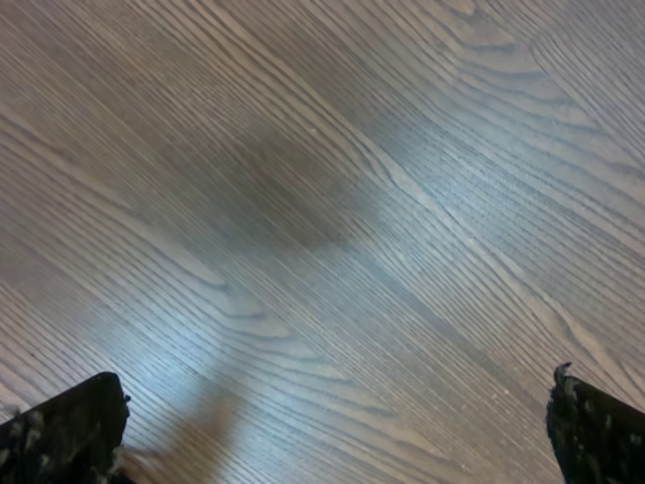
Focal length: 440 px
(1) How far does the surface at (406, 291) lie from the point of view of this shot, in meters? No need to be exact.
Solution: Close to 0.36 m.
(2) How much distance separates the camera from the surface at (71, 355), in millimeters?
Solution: Maybe 379 mm.
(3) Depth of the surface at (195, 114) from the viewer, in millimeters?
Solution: 336 mm or so.
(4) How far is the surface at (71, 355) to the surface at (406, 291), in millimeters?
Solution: Around 290 mm.
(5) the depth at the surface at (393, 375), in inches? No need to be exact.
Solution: Somewhere near 15 in.
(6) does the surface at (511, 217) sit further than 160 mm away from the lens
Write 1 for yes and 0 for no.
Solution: 1
